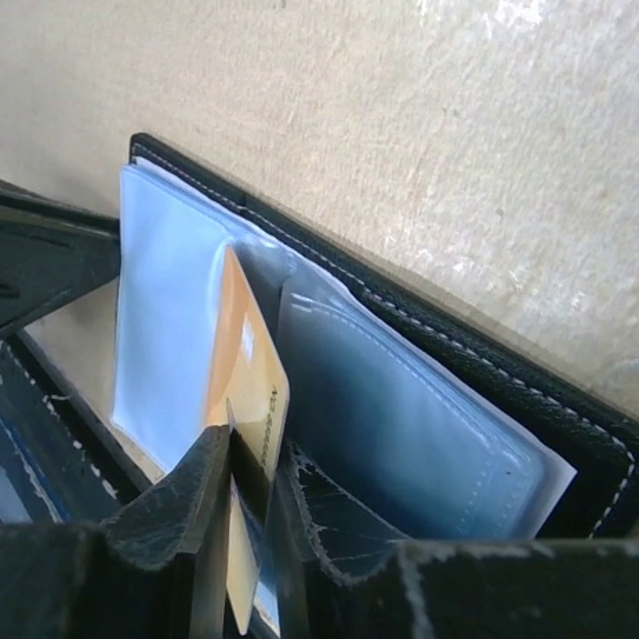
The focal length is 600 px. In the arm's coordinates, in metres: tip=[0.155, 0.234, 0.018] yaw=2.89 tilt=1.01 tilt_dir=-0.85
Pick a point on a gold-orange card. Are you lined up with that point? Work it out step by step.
Gold-orange card: pixel (256, 380)
Where the gripper would land, going straight down: (285, 433)
Offset right in the image: about 0.014 m, after correcting for the viewing angle (in raw pixels, the point is left of the landing spot)
Offset up in the image: about 0.024 m
Image right, in the arm's axes = (cos(yaw), sin(yaw)) = (cos(2.89), sin(2.89)) = (-0.969, 0.249)
Image up, in the arm's axes = (-sin(yaw), cos(yaw)) = (-0.249, -0.969)
Move = offset right * image right + offset up * image up = 0.014 * (-0.969, 0.249) + 0.024 * (-0.249, -0.969) = (-0.020, -0.020) m
Target = tip + move = (0.155, 0.234) + (-0.020, -0.020) = (0.135, 0.214) m
Length of the move = sqrt((-0.020)^2 + (-0.020)^2) = 0.028 m
Lined up (within 0.02 m)? 0.028 >= 0.02, so no
